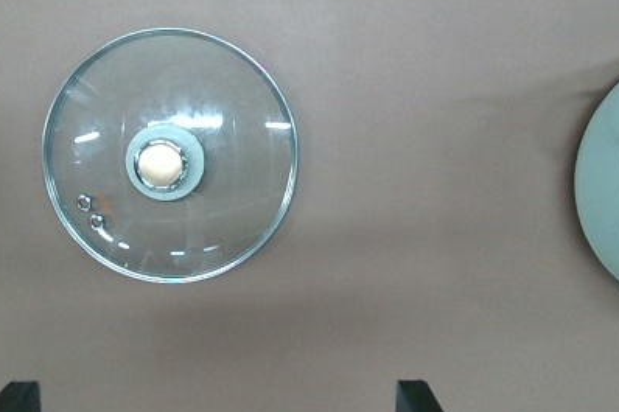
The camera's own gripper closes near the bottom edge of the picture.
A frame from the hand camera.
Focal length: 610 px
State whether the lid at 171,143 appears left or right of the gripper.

left

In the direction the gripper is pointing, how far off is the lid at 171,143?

36.1 cm

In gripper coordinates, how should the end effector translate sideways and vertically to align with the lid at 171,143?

left by 6.5 cm and up by 5.1 cm

